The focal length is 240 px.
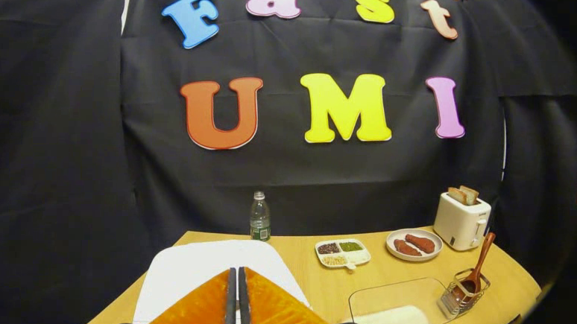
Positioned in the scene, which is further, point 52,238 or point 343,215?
point 343,215

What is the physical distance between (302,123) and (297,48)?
32.1 centimetres

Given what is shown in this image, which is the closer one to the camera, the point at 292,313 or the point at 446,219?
the point at 292,313

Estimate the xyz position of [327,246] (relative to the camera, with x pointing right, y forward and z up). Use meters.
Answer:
(0.125, 0.669, -0.283)

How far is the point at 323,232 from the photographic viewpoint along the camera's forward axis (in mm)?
877

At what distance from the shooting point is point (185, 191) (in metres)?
0.82

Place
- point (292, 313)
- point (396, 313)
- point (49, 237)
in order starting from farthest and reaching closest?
point (49, 237)
point (396, 313)
point (292, 313)

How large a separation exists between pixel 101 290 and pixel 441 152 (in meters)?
1.46

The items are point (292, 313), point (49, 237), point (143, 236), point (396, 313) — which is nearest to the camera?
point (292, 313)

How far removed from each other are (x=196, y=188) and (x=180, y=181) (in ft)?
0.22

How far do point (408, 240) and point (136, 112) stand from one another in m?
1.08

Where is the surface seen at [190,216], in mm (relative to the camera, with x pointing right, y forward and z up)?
(-375, 844, -243)

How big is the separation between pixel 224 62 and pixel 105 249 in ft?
2.98

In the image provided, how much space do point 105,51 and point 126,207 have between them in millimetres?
706

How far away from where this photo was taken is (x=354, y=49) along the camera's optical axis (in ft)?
2.57

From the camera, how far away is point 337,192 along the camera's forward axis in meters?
0.86

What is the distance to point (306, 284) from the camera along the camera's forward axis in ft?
1.60

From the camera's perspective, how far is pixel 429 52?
767 mm

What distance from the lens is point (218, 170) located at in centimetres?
81.4

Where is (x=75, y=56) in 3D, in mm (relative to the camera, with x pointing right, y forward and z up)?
(-689, 477, 421)

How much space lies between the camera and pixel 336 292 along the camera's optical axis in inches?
17.83

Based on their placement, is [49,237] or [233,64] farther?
[233,64]

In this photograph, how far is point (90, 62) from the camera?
0.55 m
